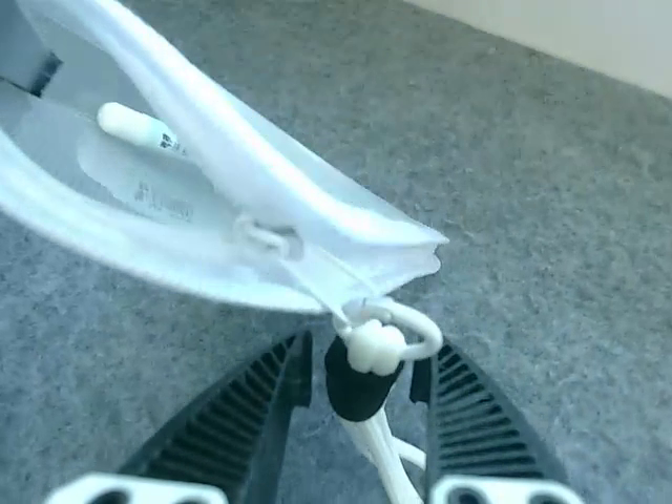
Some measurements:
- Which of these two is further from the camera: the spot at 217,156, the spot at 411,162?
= spot at 411,162
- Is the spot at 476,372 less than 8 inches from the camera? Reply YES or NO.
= YES
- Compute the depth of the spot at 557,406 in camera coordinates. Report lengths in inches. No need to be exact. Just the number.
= 9
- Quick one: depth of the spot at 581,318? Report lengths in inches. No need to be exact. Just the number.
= 10
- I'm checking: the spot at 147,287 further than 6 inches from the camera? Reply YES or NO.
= YES
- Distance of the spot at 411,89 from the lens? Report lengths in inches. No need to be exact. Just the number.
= 15
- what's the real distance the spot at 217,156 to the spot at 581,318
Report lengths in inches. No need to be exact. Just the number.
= 8
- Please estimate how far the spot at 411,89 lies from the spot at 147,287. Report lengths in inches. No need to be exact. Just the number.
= 10
